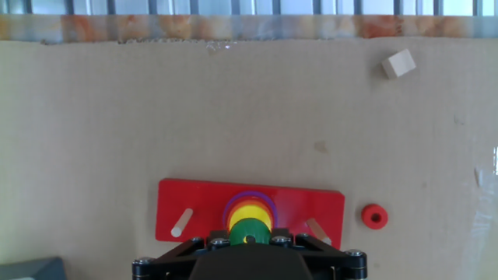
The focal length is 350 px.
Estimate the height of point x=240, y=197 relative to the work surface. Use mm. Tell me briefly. Measured up from the work surface, point x=240, y=197 is at 23 mm.
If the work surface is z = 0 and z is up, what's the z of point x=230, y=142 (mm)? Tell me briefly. Measured up from the work surface, point x=230, y=142 is at 0 mm.
